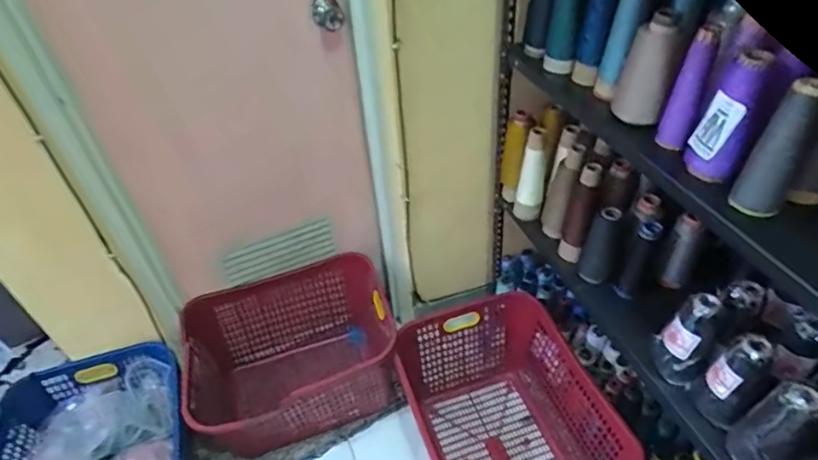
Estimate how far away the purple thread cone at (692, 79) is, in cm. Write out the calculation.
Edges: (714, 23), (665, 149)
Physical size ≈ 20.0 cm
Size in the image = √((714 − 665)² + (149 − 23)²) = 135 px
Focal length ≈ 530 px
Depth = focal length × physical size ÷ size in the image = 530 × 20.0 ÷ 135 = 78.5 cm
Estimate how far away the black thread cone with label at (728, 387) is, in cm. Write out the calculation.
Edges: (770, 342), (702, 415)
Physical size ≈ 16.3 cm
Size in the image = √((770 − 702)² + (415 − 342)²) = 100 px
Depth = focal length × physical size ÷ size in the image = 530 × 16.3 ÷ 100 = 86.4 cm
